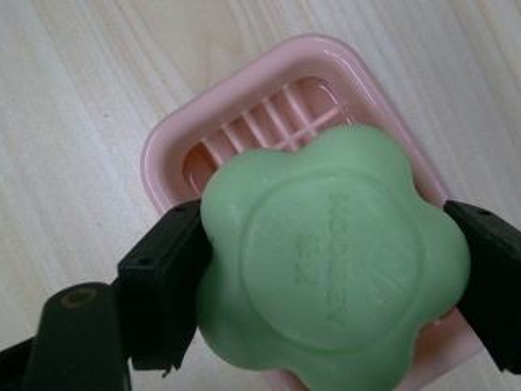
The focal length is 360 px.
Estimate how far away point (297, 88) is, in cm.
13.3
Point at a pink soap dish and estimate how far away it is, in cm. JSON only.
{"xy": [306, 90], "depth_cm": 13.4}
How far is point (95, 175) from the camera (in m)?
0.151
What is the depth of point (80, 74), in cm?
15.2
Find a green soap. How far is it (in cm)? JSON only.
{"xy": [337, 269], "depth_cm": 7.1}
